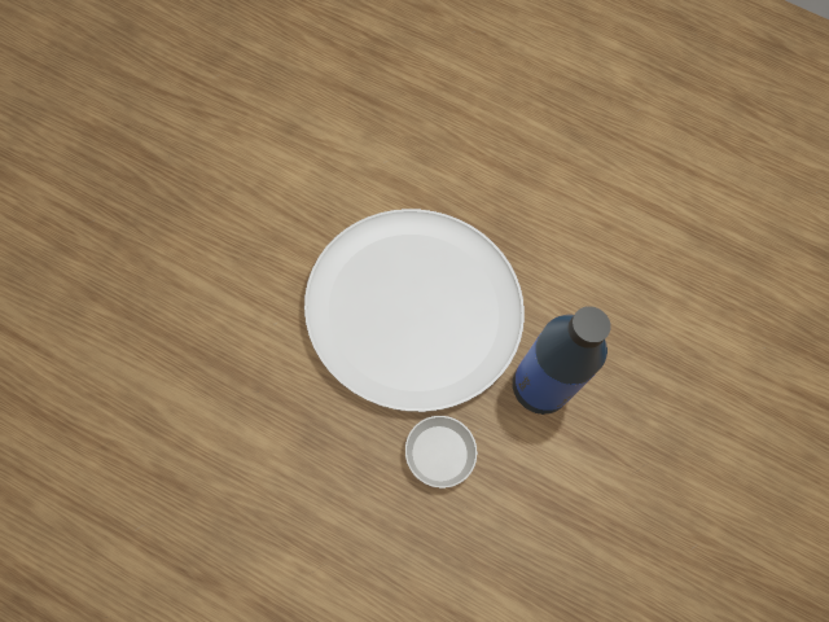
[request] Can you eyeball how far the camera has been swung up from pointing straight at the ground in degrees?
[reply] 24
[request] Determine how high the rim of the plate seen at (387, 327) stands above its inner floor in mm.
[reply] 12
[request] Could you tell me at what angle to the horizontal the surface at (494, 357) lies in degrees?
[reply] 18
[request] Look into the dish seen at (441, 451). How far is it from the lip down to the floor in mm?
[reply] 10
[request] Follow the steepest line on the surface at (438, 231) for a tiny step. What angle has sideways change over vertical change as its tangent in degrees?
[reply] 72
